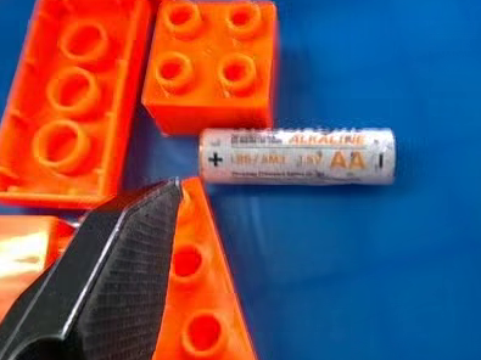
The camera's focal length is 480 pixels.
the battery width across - 1.4 cm
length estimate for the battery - 4.9 cm
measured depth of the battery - 12.0 cm
